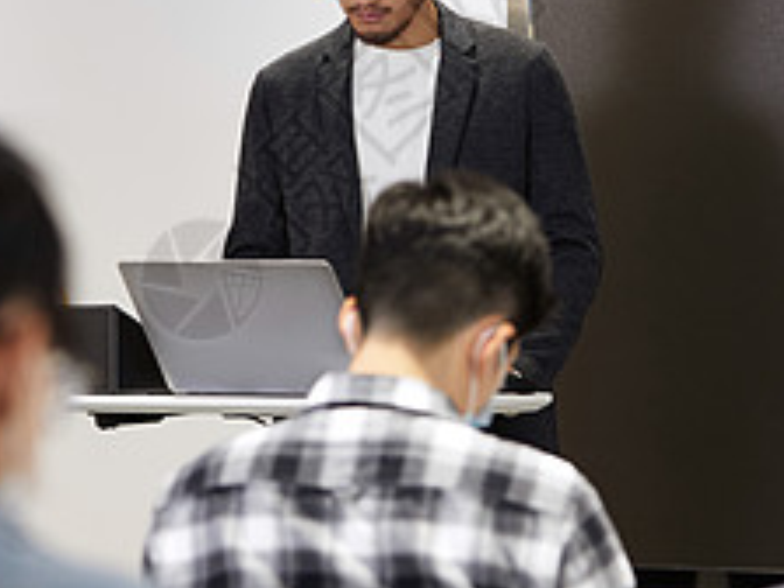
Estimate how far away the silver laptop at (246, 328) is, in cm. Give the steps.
Edge pixels: (127, 294), (344, 294)
Physical size: about 26.3 cm
Apparent size = 344 - 127 = 217 px
Focal length: about 3660 px
Depth = focal length * physical size / apparent size = 3660 * 26.3 / 217 = 443.6 cm
